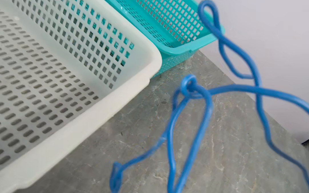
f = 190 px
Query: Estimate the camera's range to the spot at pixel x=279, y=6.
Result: 0.464 metres
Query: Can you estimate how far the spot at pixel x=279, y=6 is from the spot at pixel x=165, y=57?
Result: 0.376 metres
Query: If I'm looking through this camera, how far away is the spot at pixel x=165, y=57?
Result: 0.292 metres
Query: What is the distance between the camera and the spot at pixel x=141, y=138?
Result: 0.293 metres
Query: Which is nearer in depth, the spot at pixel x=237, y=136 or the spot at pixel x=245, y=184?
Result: the spot at pixel x=245, y=184
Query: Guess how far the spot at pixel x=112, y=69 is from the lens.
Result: 0.291 metres
